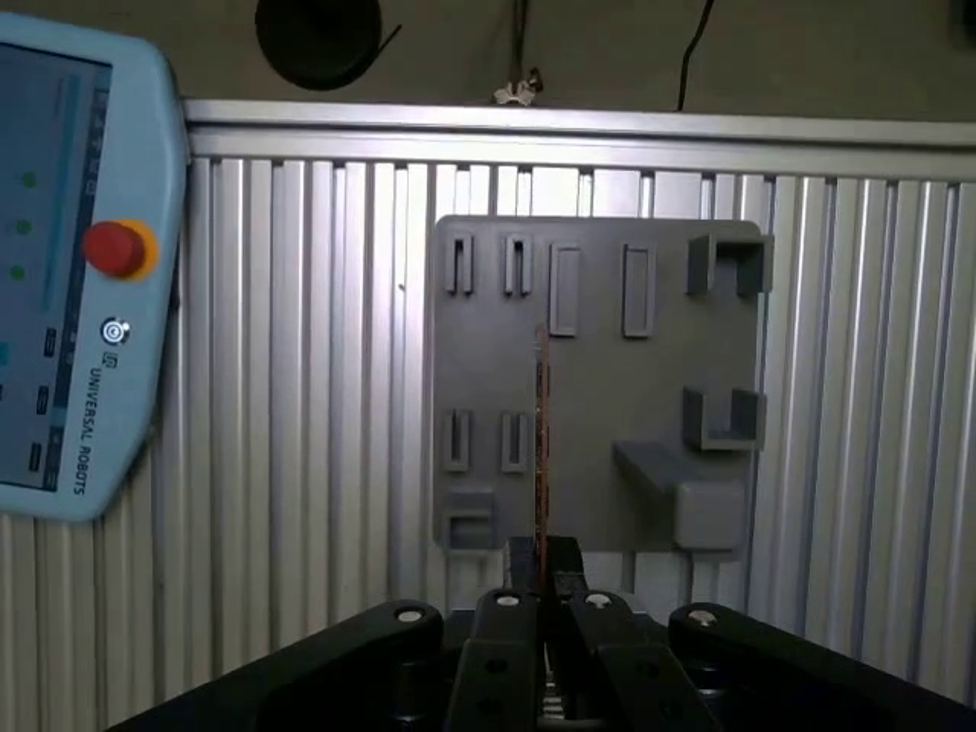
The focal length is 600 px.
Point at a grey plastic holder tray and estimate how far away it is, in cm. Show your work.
Pixel: (648, 301)
Edges: (596, 549), (600, 220)
Span in pixels = √((600 − 596)² + (549 − 220)²) = 329 px
Real span ≈ 21.3 cm
Depth = focal length × real span ÷ span in pixels = 600 × 21.3 ÷ 329 = 38.8 cm
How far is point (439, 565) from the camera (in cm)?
40.1
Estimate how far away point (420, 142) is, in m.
0.38
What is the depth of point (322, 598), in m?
0.40
